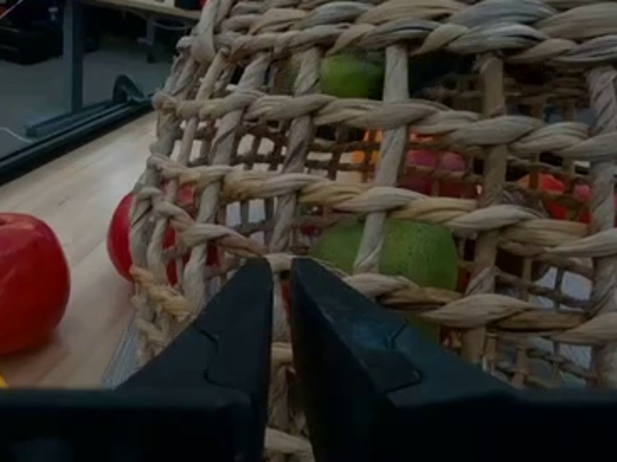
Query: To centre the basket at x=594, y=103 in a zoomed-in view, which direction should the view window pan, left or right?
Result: right
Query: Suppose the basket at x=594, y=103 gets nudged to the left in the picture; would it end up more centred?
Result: yes
